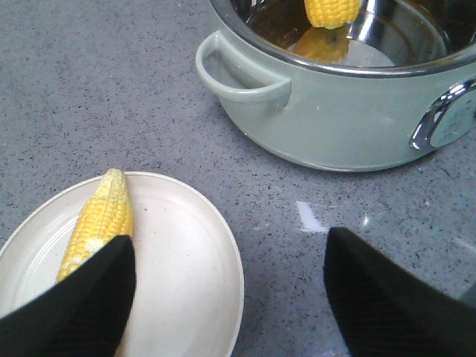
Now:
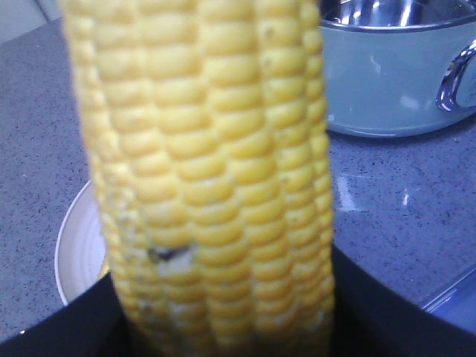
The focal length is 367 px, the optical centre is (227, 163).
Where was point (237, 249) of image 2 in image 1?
out of view
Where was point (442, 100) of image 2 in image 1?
[414, 139]
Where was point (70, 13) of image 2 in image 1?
out of view
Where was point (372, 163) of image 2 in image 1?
[339, 198]
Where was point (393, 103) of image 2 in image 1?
[365, 142]
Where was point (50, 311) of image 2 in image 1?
out of view
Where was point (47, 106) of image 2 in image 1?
out of view
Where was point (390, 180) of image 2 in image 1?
[357, 217]
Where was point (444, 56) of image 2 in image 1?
[423, 100]
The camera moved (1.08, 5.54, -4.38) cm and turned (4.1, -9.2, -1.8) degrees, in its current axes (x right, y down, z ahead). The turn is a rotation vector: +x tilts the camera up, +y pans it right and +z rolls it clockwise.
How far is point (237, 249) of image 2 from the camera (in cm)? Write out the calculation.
Same point in image 1: out of view, so can't triangulate
Depth ≈ 7.1 cm
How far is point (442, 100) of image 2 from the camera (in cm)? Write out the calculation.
Same point in image 1: (414, 139)
Lens distortion: small
Corrected for the turn = (414, 139) rotated by (-4.1, 9.2, 1.8) degrees = (496, 172)
Disparity in y = 172 − 100 = 72 px
Pixels from centre = 172 − 163 = 9 px
Depth = (focal length × move down − pixels from centre × move ahead) / disparity = (367 × 5.54 − 9 × (-4.38)) / 72 = (2033.18 − (-39.42)) / 72 = 2072.6 / 72 = 28.8 cm
